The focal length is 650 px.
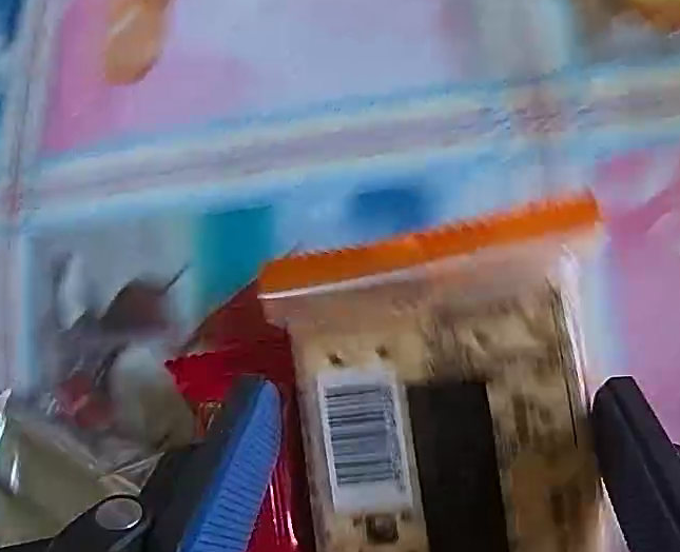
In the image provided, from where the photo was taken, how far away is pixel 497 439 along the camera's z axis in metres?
0.107

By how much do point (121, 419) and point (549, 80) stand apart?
5.17 inches

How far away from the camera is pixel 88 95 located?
174 mm

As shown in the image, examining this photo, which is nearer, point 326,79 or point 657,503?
point 657,503

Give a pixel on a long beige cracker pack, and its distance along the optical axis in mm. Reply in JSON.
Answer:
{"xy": [453, 503], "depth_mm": 106}

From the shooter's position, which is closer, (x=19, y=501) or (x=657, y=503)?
(x=657, y=503)

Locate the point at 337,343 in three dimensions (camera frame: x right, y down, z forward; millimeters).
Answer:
(-1, 12, 118)

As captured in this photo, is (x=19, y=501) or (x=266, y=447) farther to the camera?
(x=19, y=501)

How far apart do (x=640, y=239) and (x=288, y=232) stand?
0.257 ft

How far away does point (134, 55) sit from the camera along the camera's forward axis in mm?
172

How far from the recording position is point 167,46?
0.169 meters

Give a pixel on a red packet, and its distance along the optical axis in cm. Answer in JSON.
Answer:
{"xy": [282, 541], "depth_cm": 11.6}

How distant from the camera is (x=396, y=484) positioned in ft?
0.359

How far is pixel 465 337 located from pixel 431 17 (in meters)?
0.082

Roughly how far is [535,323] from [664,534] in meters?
0.046

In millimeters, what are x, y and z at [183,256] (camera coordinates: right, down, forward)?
(-38, -4, 155)

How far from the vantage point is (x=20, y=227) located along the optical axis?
0.174 m

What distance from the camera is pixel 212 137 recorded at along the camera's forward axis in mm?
159

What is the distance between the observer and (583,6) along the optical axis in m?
0.137
